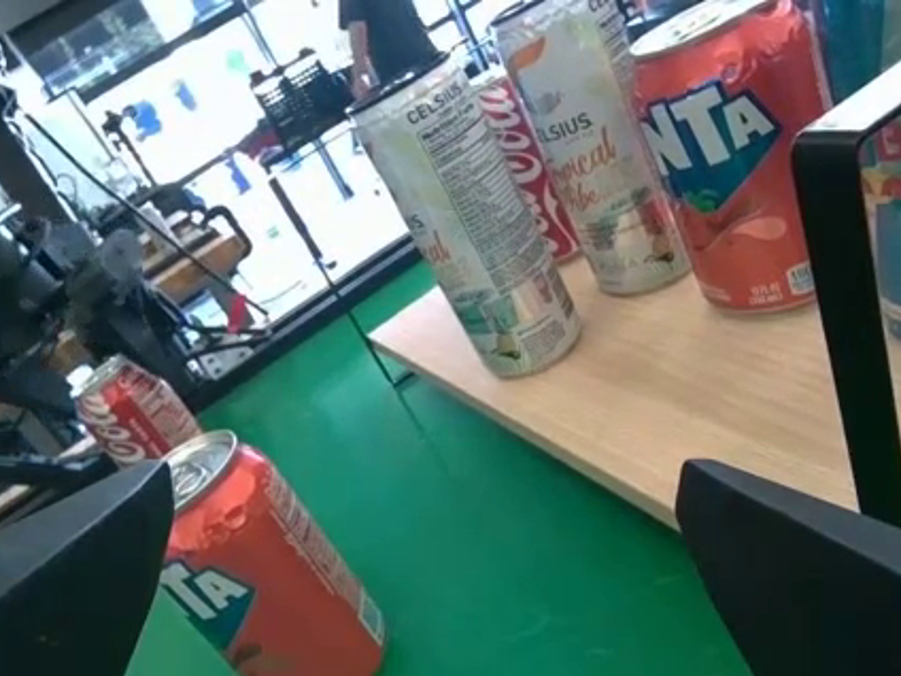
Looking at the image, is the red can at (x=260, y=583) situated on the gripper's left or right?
Left
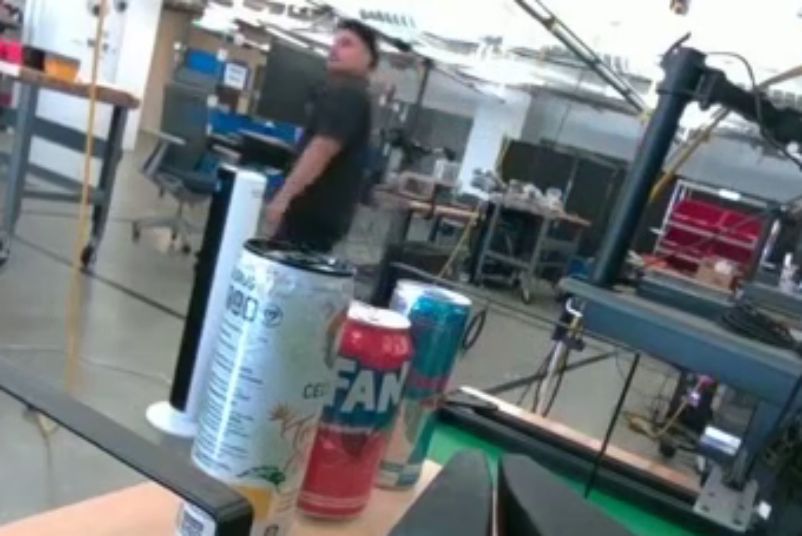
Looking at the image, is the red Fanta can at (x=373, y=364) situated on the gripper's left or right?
Left
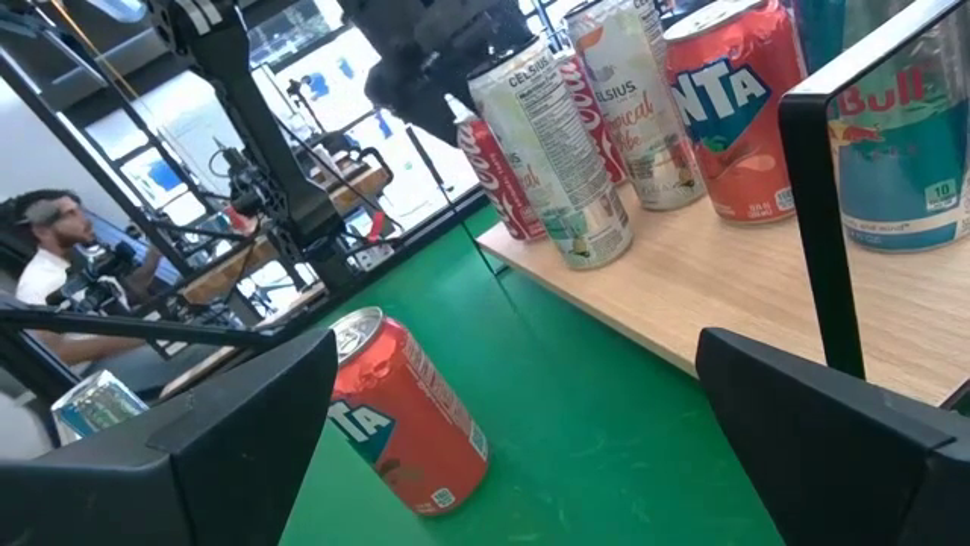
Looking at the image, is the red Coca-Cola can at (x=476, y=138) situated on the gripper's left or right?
Left
